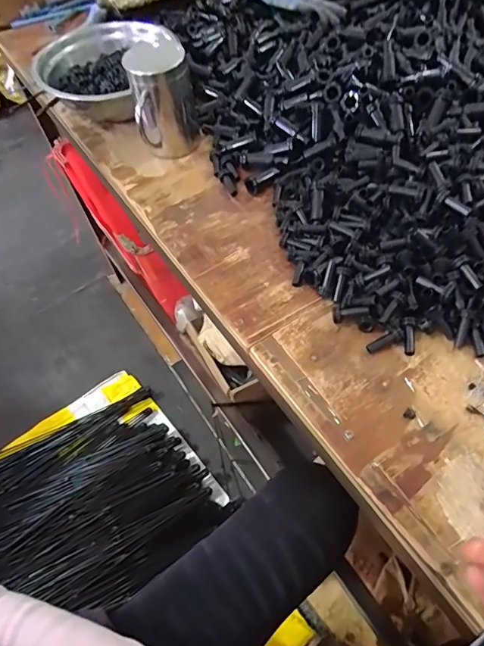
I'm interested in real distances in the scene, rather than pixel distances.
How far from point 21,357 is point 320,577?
1185 millimetres

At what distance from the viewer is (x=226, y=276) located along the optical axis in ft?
1.67

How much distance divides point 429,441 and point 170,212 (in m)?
0.41

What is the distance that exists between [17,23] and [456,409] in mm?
1060

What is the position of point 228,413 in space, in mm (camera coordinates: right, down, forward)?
(-31, 219, 1025)

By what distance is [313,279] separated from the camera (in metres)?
0.49

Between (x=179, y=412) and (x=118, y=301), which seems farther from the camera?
(x=118, y=301)

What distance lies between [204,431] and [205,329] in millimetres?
307

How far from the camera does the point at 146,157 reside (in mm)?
627

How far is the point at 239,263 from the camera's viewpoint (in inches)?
20.38

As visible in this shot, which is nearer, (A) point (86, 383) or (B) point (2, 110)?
(A) point (86, 383)

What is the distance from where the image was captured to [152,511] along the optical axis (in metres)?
0.96

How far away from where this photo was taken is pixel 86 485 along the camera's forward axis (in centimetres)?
100.9

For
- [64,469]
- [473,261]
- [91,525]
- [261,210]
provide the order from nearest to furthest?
[473,261]
[261,210]
[91,525]
[64,469]

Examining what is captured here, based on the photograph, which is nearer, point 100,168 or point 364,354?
point 364,354

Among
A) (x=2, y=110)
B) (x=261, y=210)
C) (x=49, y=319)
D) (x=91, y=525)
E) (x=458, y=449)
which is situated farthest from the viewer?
(x=2, y=110)

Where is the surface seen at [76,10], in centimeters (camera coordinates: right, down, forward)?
(-32.2, -61.0, 89.3)

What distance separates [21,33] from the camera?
87.8 cm

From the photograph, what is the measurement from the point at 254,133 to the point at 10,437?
3.520 feet

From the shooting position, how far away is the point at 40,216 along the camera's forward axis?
155.0 cm

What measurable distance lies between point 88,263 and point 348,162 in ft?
4.05

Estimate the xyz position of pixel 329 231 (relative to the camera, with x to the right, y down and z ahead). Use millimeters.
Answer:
(103, -105, 508)

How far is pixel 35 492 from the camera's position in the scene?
3.339ft
